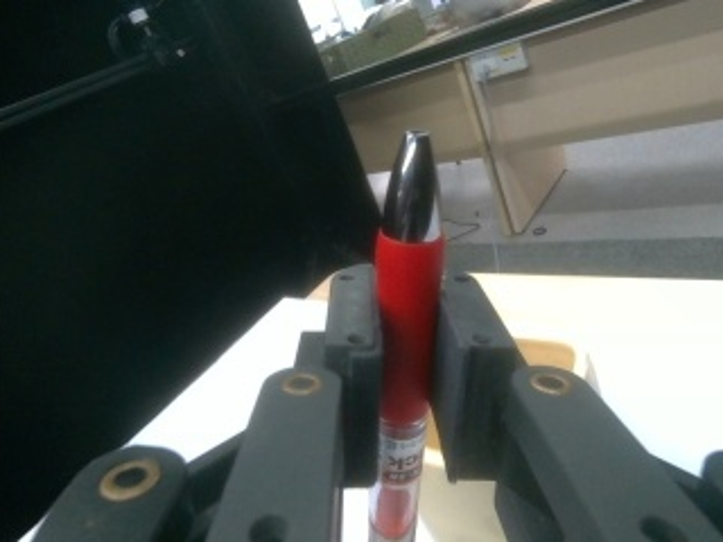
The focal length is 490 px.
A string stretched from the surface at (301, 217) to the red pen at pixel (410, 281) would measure 150 cm.
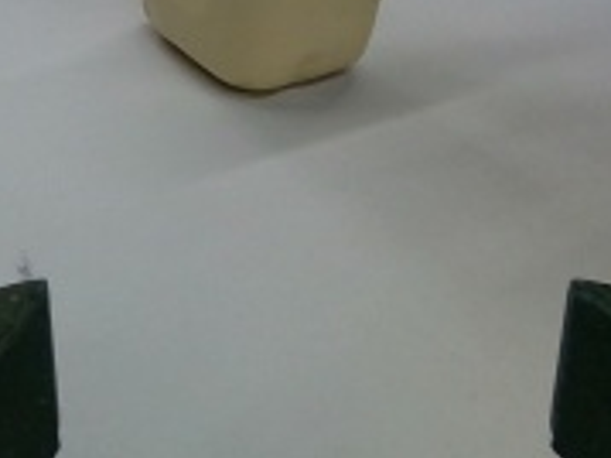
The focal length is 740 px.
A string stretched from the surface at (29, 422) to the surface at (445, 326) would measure 17 cm.
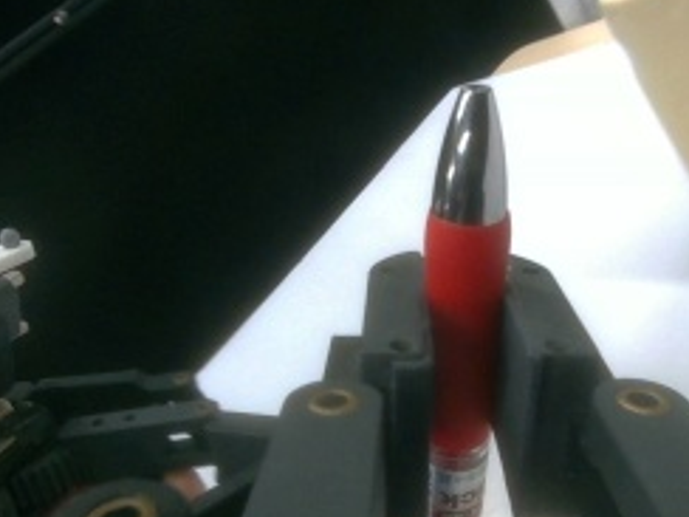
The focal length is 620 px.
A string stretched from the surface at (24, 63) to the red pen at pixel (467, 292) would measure 124 cm.
